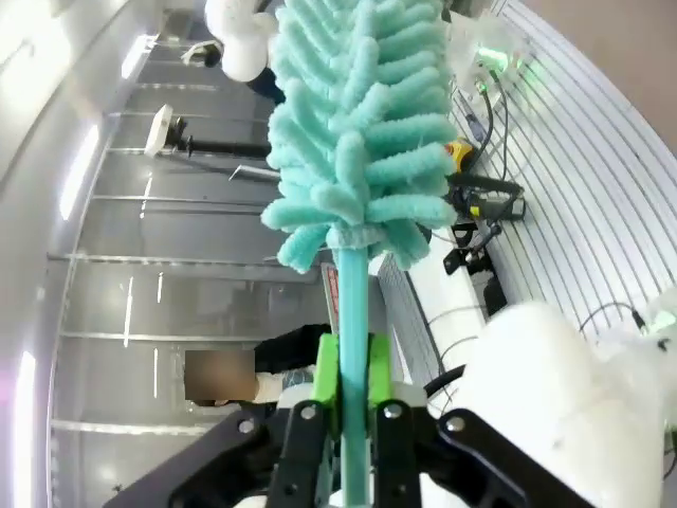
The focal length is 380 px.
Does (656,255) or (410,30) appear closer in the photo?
(410,30)

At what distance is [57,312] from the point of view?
2.270 m

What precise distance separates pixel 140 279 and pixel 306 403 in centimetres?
306.4

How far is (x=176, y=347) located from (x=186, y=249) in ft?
2.987

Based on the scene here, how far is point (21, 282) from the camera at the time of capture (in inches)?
80.12

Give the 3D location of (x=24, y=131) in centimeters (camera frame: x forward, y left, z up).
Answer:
(192.3, 221.5, 92.0)

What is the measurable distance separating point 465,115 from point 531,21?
32.1cm

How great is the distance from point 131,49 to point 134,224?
7.747 ft

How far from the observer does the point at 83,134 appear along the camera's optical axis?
281.4 cm

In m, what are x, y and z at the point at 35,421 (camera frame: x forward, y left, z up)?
(1.802, 2.020, -1.064)

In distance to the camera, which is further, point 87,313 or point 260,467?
point 87,313

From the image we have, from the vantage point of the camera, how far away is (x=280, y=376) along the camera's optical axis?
65.40 inches

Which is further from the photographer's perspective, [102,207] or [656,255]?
[102,207]

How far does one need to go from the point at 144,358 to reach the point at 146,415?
0.420m

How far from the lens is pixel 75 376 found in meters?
2.124

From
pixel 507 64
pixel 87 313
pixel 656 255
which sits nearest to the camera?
pixel 656 255

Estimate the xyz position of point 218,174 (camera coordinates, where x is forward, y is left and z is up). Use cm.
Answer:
(365.5, 120.9, 88.5)

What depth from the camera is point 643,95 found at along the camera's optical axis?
13.72 inches

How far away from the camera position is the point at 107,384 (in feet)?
7.210

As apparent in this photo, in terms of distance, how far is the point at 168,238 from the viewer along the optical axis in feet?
10.065

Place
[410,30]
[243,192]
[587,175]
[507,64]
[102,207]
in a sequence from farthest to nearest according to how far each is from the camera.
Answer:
[243,192], [102,207], [507,64], [587,175], [410,30]

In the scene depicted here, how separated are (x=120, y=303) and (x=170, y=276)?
1.569ft

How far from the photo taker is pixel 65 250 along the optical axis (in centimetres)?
251.1
